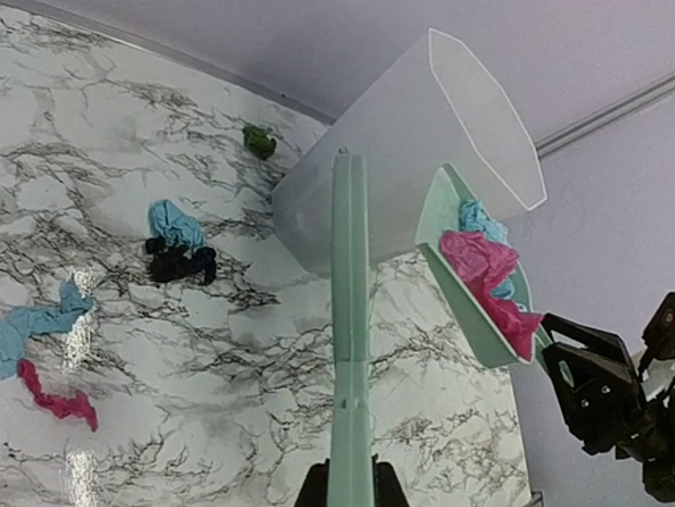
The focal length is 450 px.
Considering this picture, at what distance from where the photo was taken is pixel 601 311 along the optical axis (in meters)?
0.775

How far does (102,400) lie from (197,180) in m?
0.274

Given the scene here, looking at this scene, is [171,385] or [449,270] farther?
[171,385]

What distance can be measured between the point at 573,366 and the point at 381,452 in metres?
0.319

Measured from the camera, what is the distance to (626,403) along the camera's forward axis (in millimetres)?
295

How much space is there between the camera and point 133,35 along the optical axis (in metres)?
0.510

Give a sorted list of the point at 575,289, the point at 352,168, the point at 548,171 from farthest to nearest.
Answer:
the point at 548,171 → the point at 575,289 → the point at 352,168

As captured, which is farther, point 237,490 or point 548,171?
point 548,171

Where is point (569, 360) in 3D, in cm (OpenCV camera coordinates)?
(17.7, 8.2, 30.4)

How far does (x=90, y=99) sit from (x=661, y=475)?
0.732m

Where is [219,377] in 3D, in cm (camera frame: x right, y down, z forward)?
(-12.2, 12.7, 43.7)

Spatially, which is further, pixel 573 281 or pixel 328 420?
pixel 573 281

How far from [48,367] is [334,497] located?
35.8 cm

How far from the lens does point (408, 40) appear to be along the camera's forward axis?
24.18 inches

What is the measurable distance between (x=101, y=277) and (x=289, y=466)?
0.912ft

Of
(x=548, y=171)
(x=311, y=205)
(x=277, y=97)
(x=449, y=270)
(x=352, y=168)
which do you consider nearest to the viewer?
(x=352, y=168)

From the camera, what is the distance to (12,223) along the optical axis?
0.341 m

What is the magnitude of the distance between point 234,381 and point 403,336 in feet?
0.976

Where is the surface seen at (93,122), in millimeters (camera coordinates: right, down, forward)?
(-273, -145, 434)

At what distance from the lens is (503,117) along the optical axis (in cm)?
52.1

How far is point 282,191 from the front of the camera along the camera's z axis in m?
0.557

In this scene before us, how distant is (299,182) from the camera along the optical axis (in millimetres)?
522

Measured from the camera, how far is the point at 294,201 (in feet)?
1.741
